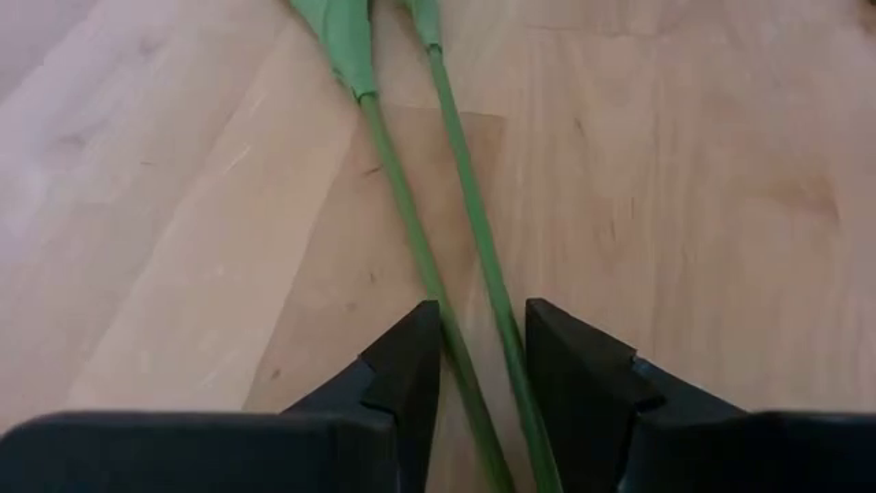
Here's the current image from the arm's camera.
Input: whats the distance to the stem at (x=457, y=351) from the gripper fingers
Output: 0.8 cm
